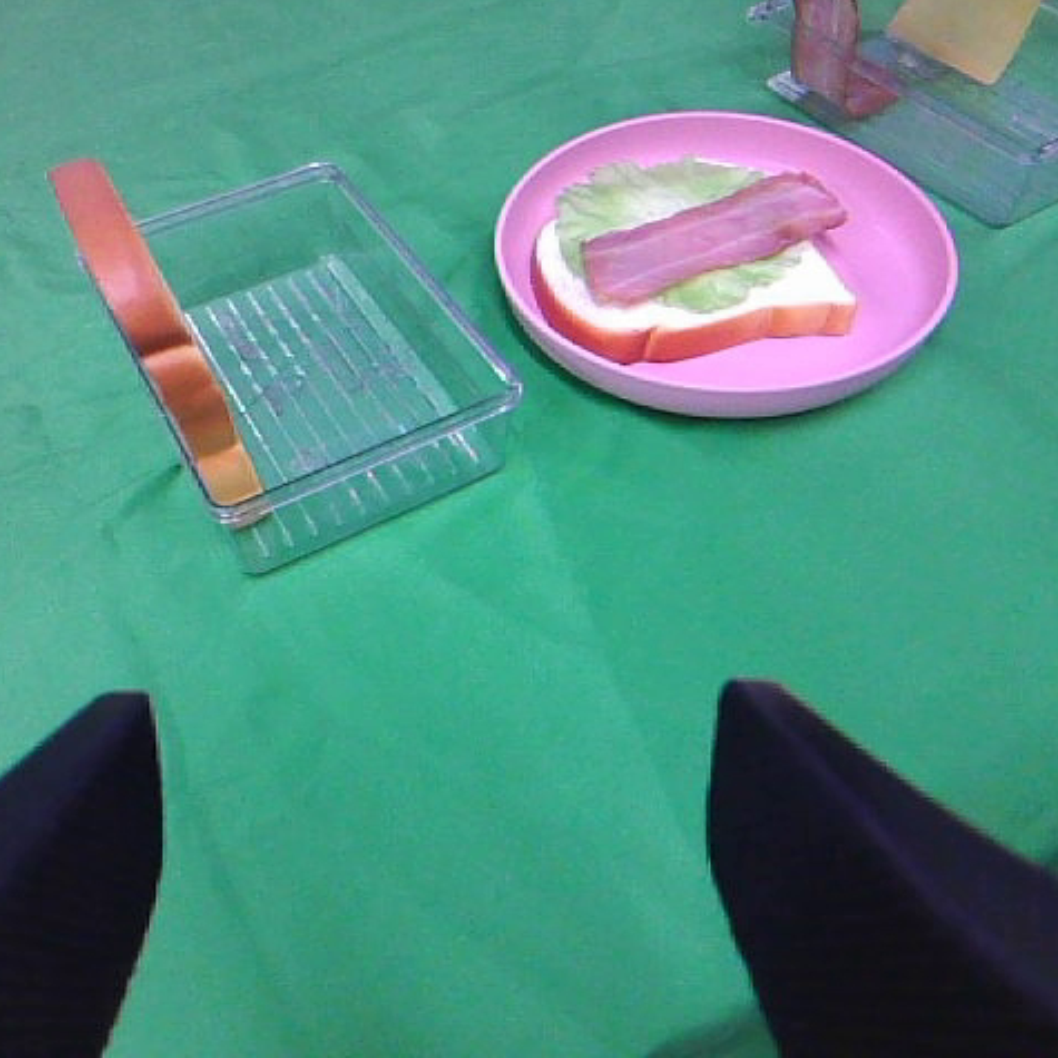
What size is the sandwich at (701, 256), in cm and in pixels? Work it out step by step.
Actual size: about 13.3 cm
Edges: (534, 271), (815, 246)
Apparent size = sqrt((815 - 534)^2 + (271 - 246)^2) = 282 px
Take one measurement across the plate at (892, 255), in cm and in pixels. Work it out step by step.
Actual size: about 20.7 cm
Edges: (497, 265), (956, 265)
Apparent size = 956 - 497 = 459 px
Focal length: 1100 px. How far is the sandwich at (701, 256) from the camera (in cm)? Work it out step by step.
Distance = focal length * actual size / apparent size = 1100 * 13.3 / 282 = 51.9 cm
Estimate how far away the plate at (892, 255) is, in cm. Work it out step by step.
Distance = focal length * actual size / apparent size = 1100 * 20.7 / 459 = 49.6 cm
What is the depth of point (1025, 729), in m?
0.384
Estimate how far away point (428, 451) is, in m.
0.448
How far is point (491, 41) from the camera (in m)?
0.716
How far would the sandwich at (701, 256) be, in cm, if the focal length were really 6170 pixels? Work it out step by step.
Distance = focal length * actual size / apparent size = 6170 * 13.3 / 282 = 291.0 cm
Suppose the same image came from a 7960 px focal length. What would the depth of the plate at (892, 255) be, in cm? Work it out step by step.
Distance = focal length * actual size / apparent size = 7960 * 20.7 / 459 = 359.0 cm
